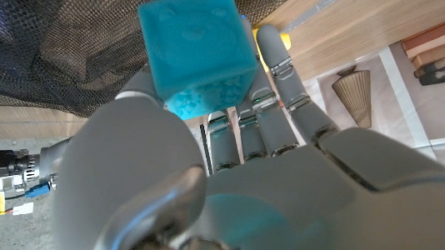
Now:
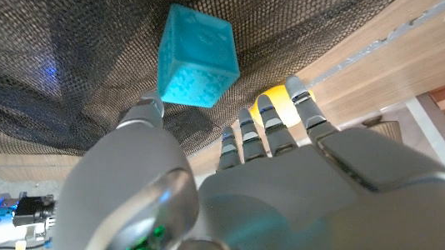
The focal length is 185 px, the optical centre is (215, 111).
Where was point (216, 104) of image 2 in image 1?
hidden
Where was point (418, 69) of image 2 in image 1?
[394, 14]
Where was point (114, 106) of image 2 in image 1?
[78, 50]
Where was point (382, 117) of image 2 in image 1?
[355, 66]
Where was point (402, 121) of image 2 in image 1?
[373, 70]
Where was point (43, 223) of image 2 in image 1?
[21, 176]
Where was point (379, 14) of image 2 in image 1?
out of view
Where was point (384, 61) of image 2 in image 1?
[362, 2]
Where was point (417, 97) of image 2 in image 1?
[389, 45]
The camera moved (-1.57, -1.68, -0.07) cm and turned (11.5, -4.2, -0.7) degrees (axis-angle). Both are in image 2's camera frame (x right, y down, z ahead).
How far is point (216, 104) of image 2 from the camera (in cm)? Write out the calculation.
Match in image 1: hidden, so can't triangulate
Depth ≈ 29.6 cm
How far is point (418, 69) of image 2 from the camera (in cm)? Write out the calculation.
Match in image 1: (394, 14)
Lens distortion: small, but non-square pixels can throw off triangulation
Depth ≈ 28.2 cm
